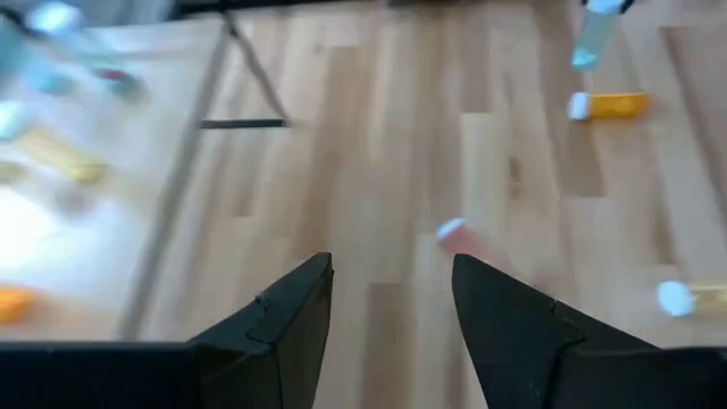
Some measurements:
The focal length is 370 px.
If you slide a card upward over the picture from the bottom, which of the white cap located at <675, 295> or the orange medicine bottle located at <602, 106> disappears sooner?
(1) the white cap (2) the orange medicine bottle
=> 1
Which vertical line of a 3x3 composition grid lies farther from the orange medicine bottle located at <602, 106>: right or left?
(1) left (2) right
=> 1
